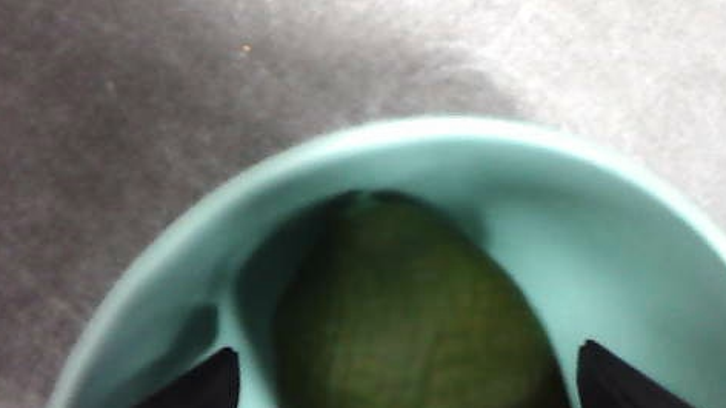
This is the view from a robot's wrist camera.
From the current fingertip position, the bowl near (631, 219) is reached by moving thirty-seven millimetres to the right, twenty-four millimetres up and eight millimetres forward.
